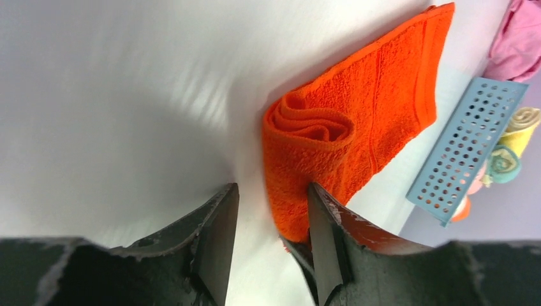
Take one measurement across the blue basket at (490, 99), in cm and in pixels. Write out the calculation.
Real span ≈ 26.7 cm
Edges: (427, 211), (501, 81)
Span in pixels = √((501 - 427)² + (211 - 81)²) = 150 px
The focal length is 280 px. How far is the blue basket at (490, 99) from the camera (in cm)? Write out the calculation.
Distance = focal length · real span / span in pixels = 280 · 26.7 / 150 = 49.8 cm
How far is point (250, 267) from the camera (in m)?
0.21
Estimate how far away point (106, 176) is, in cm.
9.9
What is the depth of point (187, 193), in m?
0.13
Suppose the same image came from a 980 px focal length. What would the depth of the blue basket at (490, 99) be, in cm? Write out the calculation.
Distance = focal length · real span / span in pixels = 980 · 26.7 / 150 = 174.4 cm
